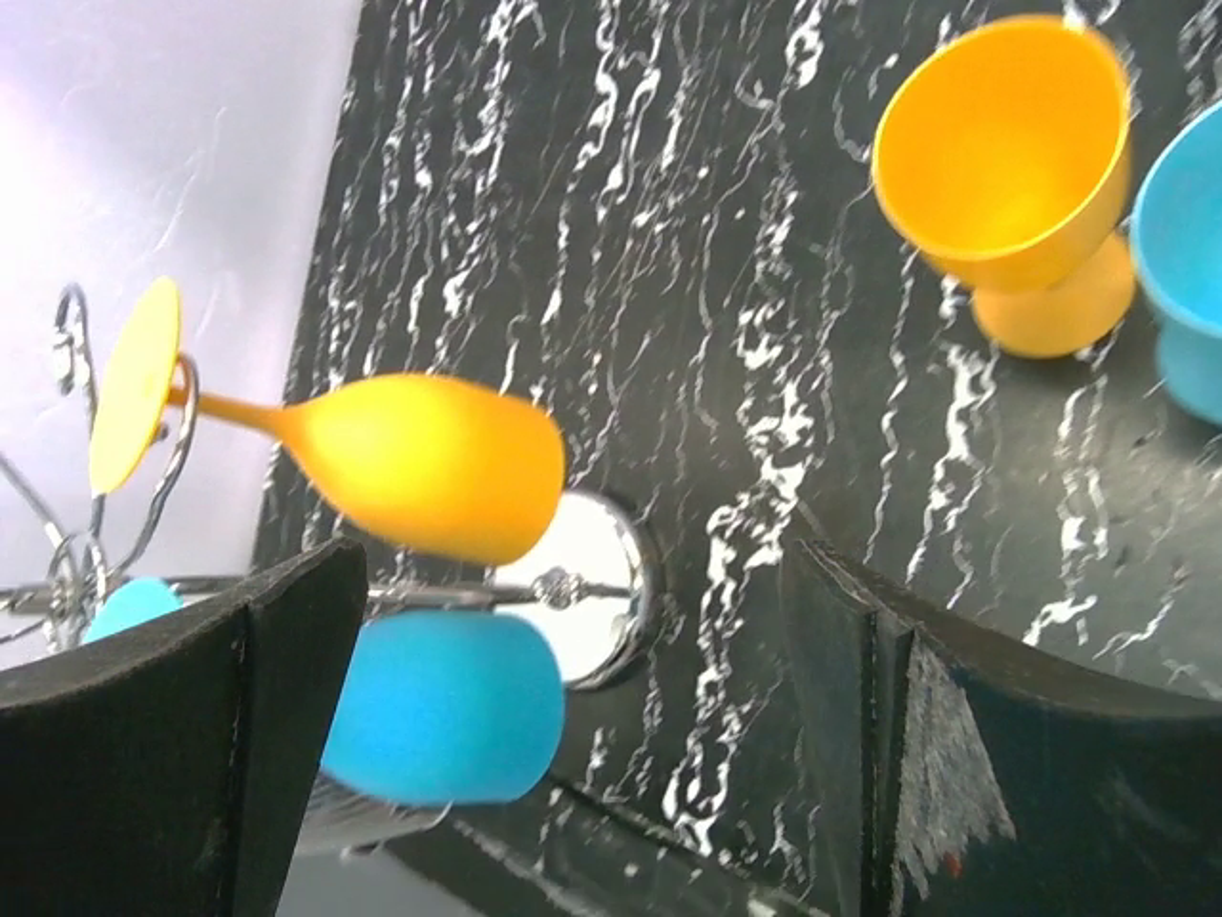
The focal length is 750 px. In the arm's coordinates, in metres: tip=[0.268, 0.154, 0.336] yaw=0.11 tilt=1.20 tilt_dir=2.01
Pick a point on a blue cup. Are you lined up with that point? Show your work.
Blue cup: at (1177, 211)
Going straight down, the gripper lands at: (959, 592)
Error right in the image ≈ 0.110 m
Error up in the image ≈ 0.116 m
Image right, in the arm's axes = (cos(yaw), sin(yaw)) = (cos(0.11), sin(0.11)) = (0.994, 0.110)
Image up, in the arm's axes = (-sin(yaw), cos(yaw)) = (-0.110, 0.994)
Move = error right · image right + error up · image up = 0.110 · (0.994, 0.110) + 0.116 · (-0.110, 0.994) = (0.097, 0.127) m
Goal = tip + move = (0.268, 0.154) + (0.097, 0.127) = (0.365, 0.281) m
Distance to move = √(0.097² + 0.127²) = 0.160 m
Lined up (within 0.02 m)? 0.160 ≥ 0.02, so no
